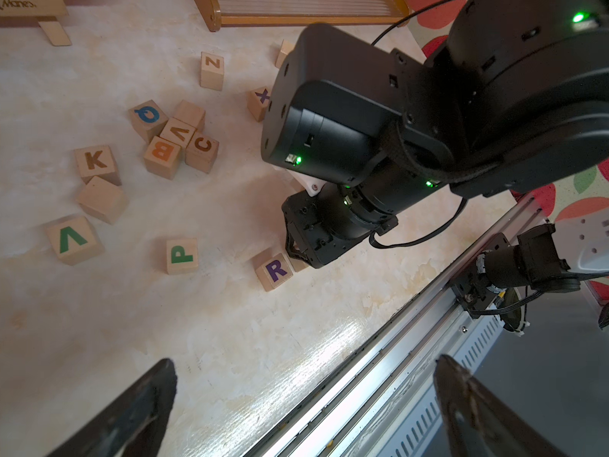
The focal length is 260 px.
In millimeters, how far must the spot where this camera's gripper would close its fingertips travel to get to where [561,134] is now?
128

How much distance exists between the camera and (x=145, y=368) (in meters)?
0.243

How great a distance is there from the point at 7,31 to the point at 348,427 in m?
0.578

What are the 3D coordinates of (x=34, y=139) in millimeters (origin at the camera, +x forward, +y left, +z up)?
(260, 282, 87)

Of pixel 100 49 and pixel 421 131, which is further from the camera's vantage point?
pixel 100 49

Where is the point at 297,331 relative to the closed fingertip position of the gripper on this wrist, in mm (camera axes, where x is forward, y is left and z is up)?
(214, 8, -68)

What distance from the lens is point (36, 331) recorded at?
0.220 metres

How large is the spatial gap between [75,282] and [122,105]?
20.1 cm

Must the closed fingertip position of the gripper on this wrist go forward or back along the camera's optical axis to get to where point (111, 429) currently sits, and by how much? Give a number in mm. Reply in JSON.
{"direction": "back", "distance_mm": 30}

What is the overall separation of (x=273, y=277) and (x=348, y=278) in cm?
12.3

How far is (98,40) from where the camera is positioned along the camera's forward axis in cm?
31.8

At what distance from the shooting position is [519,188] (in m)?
0.131

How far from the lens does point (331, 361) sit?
317mm

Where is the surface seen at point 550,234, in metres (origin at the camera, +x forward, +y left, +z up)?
(0.363, -0.343, -0.008)

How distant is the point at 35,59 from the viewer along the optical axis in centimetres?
28.2

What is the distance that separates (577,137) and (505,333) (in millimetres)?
480

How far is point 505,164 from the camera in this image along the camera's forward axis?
116mm

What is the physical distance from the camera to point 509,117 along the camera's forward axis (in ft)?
0.363

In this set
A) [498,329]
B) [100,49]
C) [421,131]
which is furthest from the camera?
[498,329]

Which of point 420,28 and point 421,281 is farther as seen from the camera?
point 420,28

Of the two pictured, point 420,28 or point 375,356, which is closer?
point 375,356

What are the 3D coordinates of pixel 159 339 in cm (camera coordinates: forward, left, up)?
(25.4, 14.4, -10.4)

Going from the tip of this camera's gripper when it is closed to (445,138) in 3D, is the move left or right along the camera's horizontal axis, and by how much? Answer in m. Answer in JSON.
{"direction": "right", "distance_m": 0.075}

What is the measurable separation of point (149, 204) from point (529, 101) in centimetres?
32.4

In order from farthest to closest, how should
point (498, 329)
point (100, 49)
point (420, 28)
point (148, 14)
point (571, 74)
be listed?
point (420, 28) → point (498, 329) → point (148, 14) → point (100, 49) → point (571, 74)

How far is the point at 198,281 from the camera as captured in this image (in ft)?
0.929

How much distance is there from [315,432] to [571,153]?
31.6 cm
